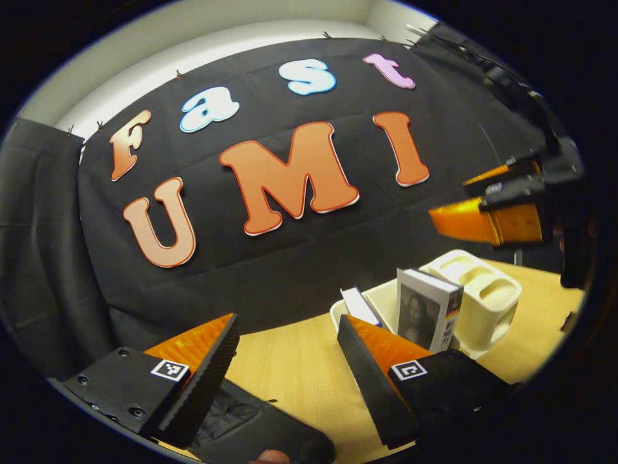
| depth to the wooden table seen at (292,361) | 48.1 centimeters. |
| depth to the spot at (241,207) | 60.2 centimeters. |
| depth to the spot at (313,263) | 67.7 centimeters. |
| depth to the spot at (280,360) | 49.6 centimeters. |
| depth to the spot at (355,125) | 61.1 centimeters. |
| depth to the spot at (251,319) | 68.6 centimeters. |
